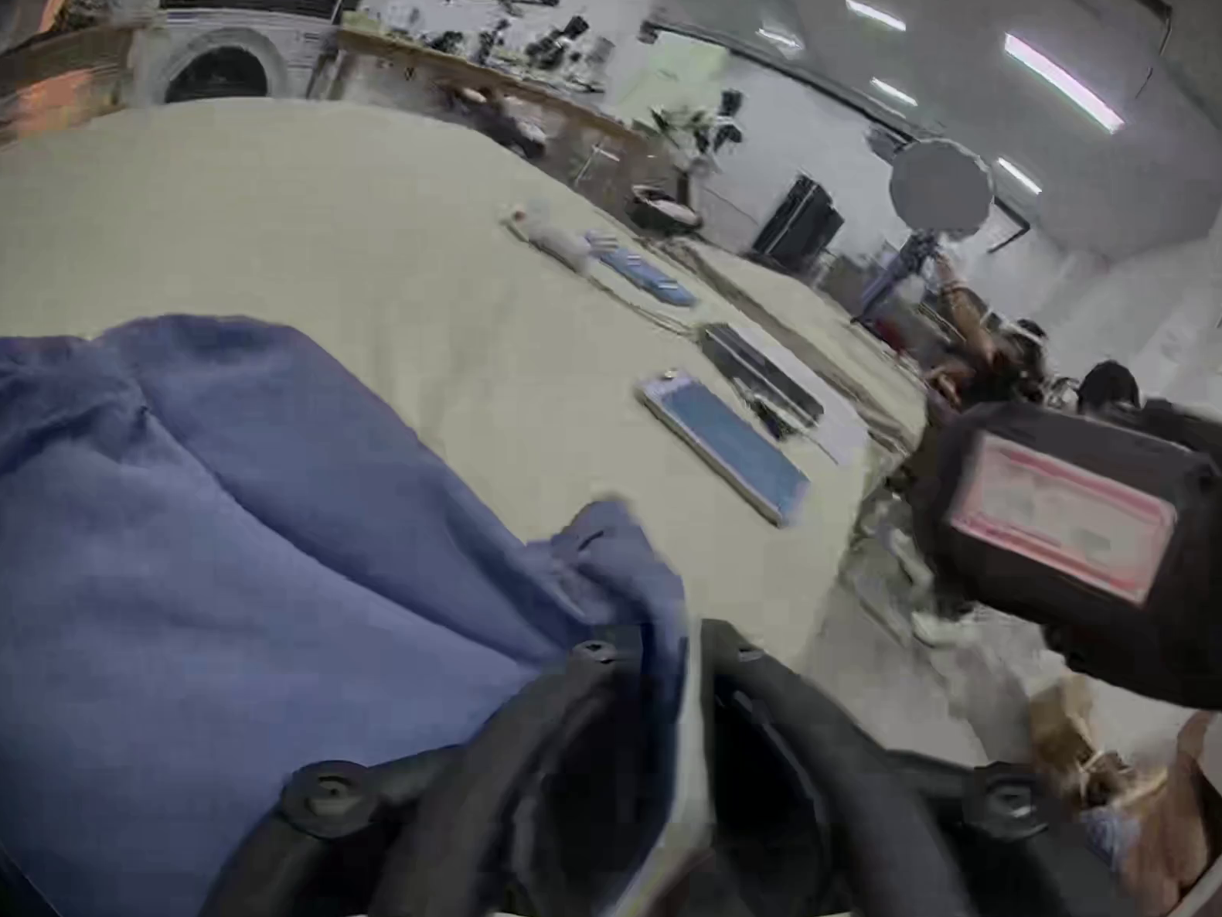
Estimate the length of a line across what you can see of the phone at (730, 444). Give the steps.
Physical size ≈ 14.9 cm
Edges: (660, 378), (798, 507)
Size in pixels = sqrt((798 - 660)^2 + (507 - 378)^2) = 189 px
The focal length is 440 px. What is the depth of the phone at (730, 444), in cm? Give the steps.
Depth = focal length * physical size / size in pixels = 440 * 14.9 / 189 = 34.7 cm
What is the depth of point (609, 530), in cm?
22.0
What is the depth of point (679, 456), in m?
0.30
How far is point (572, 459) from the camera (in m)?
0.25
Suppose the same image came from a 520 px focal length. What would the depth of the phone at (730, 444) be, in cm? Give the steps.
Depth = focal length * physical size / size in pixels = 520 * 14.9 / 189 = 41.0 cm
